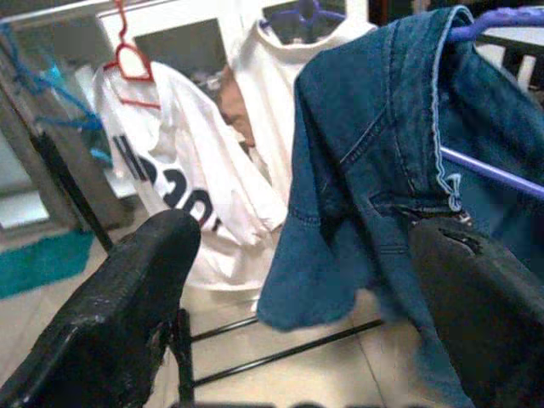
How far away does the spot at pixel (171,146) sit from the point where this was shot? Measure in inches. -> I'd say 24 inches.
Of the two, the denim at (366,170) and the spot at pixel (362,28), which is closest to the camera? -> Going with the denim at (366,170).
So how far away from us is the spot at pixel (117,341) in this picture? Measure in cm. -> Around 6 centimeters.
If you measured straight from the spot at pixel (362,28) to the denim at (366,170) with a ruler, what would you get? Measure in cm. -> Straight line: 32 centimeters.
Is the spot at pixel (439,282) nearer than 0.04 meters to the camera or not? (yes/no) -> No.
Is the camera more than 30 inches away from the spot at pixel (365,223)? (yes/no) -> No.
